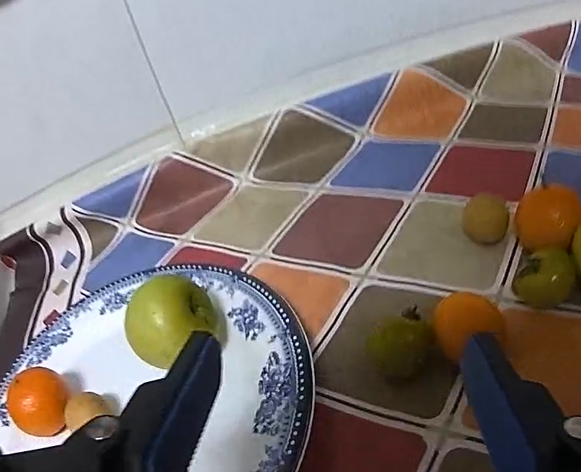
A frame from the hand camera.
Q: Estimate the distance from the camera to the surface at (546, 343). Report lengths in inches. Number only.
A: 7.1
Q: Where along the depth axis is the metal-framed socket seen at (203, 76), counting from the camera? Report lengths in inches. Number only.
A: Metal-framed socket not found
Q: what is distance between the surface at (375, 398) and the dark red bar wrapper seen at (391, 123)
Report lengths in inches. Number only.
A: Not in frame
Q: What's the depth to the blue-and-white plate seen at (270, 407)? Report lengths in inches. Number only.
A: 7.6
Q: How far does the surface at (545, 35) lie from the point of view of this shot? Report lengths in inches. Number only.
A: 14.9
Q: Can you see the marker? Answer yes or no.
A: No
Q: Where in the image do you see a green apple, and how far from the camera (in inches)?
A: (170, 320), 8.5 in
